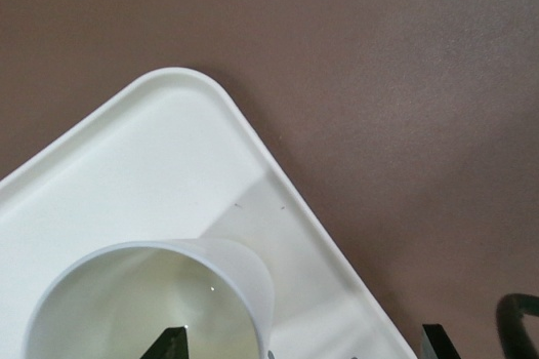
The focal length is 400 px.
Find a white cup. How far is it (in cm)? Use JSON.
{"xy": [130, 290], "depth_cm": 17.9}
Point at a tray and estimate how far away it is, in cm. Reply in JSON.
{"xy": [167, 162], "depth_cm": 20.5}
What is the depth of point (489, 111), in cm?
20.5
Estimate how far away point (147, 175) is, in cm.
20.6
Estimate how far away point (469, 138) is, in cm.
20.5
